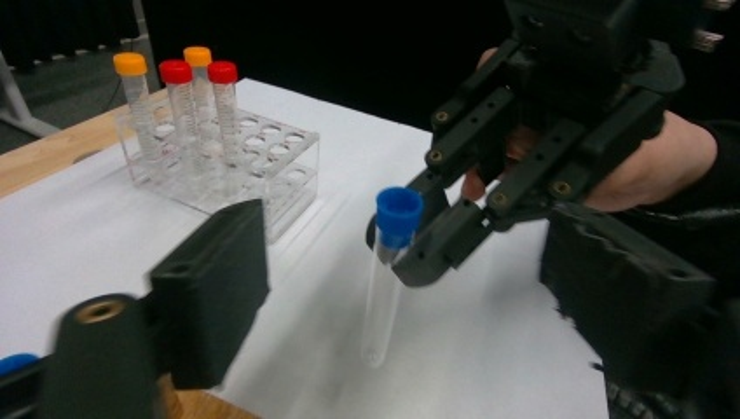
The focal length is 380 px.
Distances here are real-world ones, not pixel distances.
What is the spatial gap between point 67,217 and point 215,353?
33.2 centimetres

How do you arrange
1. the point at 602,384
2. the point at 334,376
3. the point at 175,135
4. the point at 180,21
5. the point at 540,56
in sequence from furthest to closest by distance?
the point at 180,21
the point at 175,135
the point at 602,384
the point at 334,376
the point at 540,56

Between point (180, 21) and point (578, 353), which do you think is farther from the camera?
point (180, 21)

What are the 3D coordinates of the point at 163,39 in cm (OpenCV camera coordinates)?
(-70.9, -58.5, 128.9)

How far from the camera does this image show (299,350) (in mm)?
255

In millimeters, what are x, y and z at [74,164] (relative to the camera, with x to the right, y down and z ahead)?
(-291, -44, 370)

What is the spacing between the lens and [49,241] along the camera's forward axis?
0.294 metres

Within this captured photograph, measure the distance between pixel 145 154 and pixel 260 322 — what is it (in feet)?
0.619

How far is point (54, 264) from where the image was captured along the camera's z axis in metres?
0.279

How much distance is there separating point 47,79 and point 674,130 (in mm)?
2381

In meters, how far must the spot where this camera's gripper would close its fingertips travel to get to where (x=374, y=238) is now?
0.045

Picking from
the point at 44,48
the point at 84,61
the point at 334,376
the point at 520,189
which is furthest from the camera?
the point at 84,61

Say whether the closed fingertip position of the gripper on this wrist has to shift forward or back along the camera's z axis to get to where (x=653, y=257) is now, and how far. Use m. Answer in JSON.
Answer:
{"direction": "back", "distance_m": 0.048}

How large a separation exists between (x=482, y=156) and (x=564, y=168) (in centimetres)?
4.0

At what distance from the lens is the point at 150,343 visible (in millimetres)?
62

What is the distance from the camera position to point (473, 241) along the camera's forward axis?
0.152m

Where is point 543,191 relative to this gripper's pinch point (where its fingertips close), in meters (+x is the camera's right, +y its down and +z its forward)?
(0.058, -0.015, 0.034)

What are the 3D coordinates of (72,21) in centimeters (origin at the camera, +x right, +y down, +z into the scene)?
(-150.2, -95.0, 189.9)

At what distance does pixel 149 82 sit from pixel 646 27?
7.343 feet

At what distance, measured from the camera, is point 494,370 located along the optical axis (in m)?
0.262

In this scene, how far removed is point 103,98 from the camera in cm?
171.1

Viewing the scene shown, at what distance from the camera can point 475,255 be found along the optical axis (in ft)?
1.141

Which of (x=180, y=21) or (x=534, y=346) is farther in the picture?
(x=180, y=21)

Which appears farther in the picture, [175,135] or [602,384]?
[175,135]

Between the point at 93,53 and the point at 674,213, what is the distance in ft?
8.704

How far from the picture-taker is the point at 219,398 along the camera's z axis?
0.210 metres

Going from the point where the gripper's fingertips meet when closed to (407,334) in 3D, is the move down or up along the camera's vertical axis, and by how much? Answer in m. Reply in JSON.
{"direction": "down", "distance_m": 0.083}
